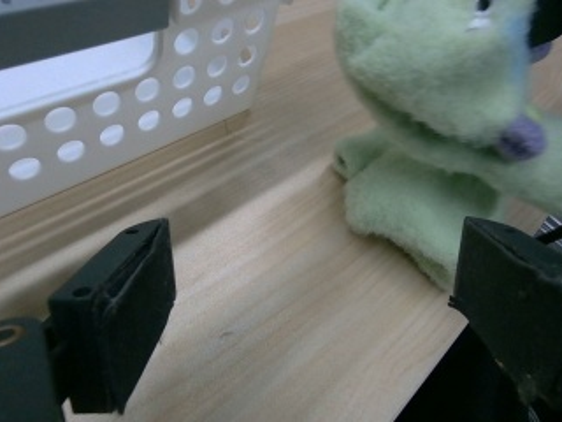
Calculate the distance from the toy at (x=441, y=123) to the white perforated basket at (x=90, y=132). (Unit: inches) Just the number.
4.6
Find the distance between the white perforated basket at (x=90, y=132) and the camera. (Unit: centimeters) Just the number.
13.1
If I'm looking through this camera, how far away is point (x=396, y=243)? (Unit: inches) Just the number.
6.6
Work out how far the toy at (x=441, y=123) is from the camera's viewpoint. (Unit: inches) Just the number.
4.9
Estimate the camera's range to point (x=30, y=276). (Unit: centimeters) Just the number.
12.8
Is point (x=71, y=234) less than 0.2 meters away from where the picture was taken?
Yes
